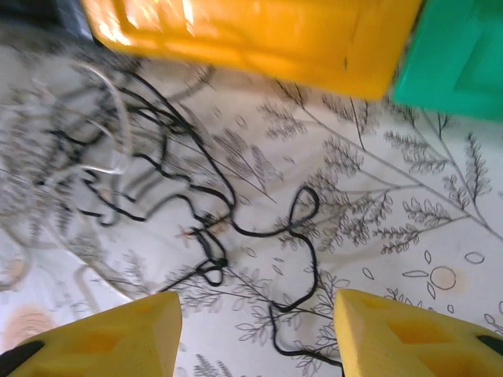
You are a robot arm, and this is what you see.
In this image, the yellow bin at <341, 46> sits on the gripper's right.
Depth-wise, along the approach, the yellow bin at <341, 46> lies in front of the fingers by 4.0 cm.
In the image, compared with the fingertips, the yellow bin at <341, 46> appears higher.
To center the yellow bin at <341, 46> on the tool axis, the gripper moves 2.8 cm right and 7.2 cm up.
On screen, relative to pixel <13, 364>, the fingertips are higher.
